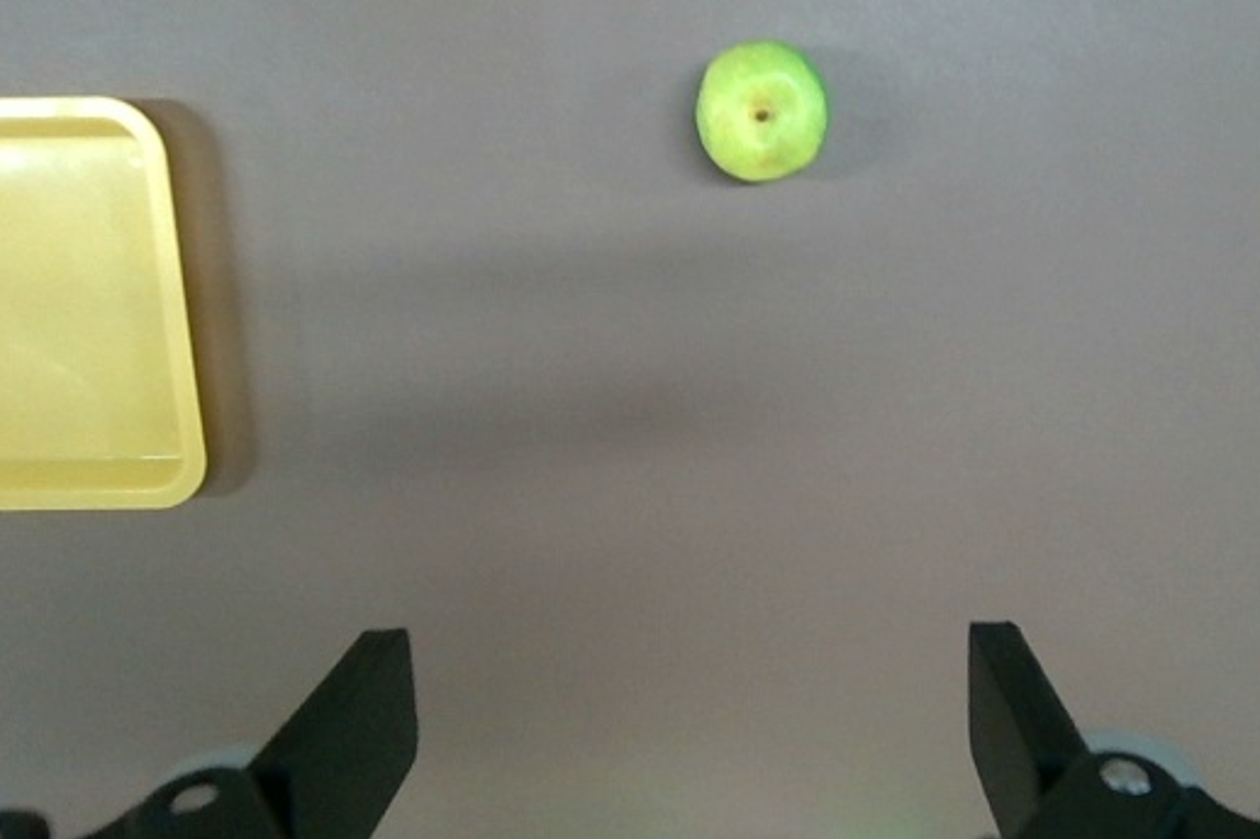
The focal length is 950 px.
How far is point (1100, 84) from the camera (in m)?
0.57
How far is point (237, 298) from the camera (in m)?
0.61
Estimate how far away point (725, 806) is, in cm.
68.1
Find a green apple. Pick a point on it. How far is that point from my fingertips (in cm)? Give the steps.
Where the fingertips would meet: pixel (691, 642), depth ≈ 16.4 cm
Green apple: pixel (761, 113), depth ≈ 51.7 cm
Forward = object depth − fingertip depth = 51.7 − 16.4 = 35.3 cm
Right of the fingertips ≈ 1.5 cm
Down from the fingertips ≈ -16.1 cm
Straight-line distance = √(forward² + right² + down²) = √(35.3² + 1.5² + (-16.1)²) = 38.8 cm
